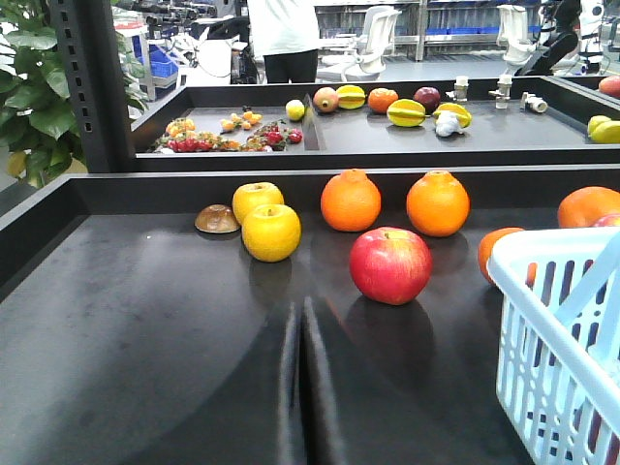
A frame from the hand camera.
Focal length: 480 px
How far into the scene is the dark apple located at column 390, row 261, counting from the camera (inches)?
Approx. 21.2 in.
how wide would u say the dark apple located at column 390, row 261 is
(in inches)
Approx. 3.7 in.
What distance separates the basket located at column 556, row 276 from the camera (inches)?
Approx. 16.3 in.
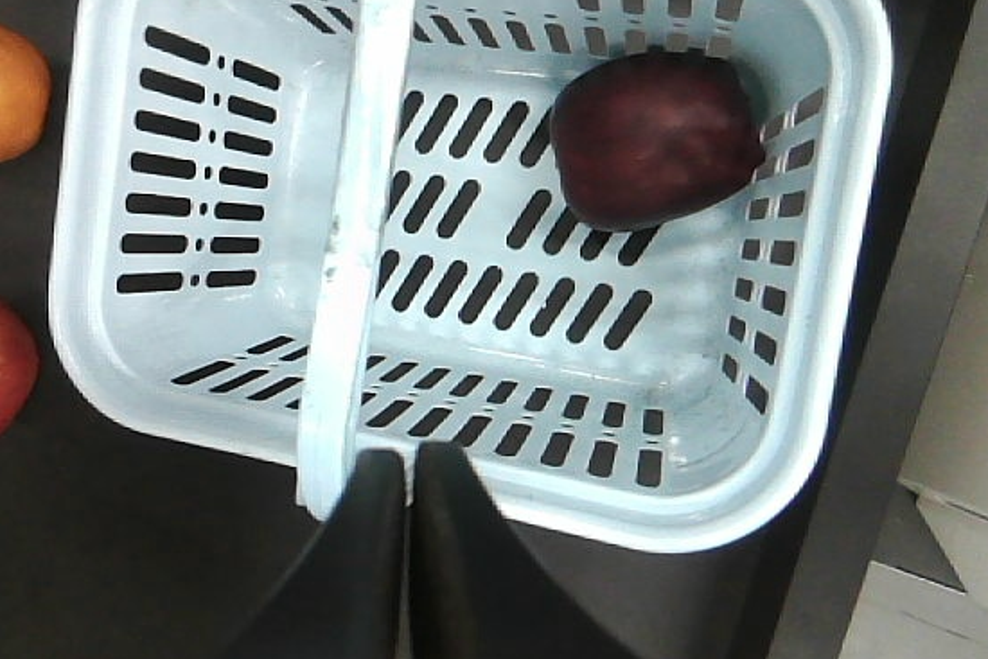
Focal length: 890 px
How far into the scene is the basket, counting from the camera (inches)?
Approx. 17.5 in.
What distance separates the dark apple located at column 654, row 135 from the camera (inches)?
Approx. 13.3 in.
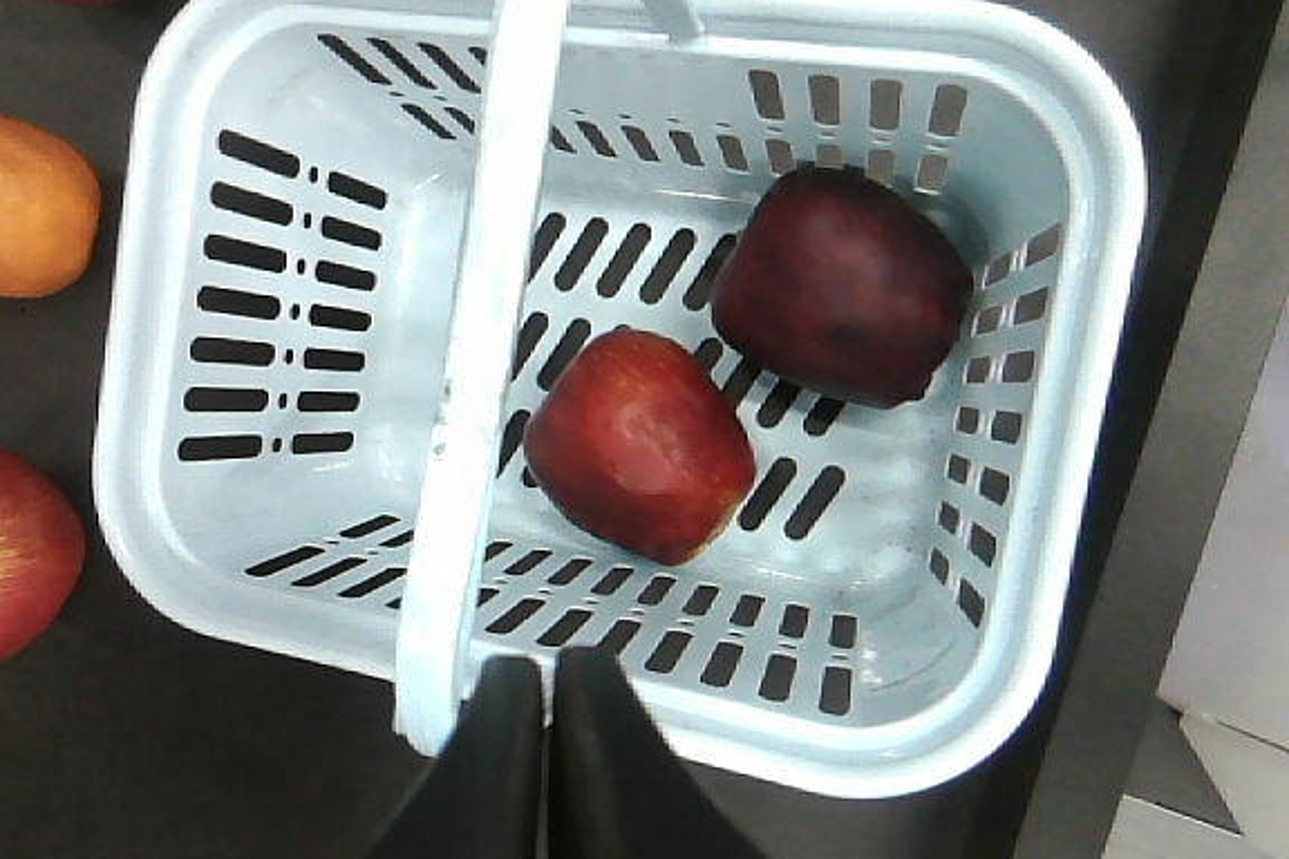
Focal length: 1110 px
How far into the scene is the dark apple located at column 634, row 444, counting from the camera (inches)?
Approx. 14.3 in.
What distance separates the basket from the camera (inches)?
Approx. 17.2 in.
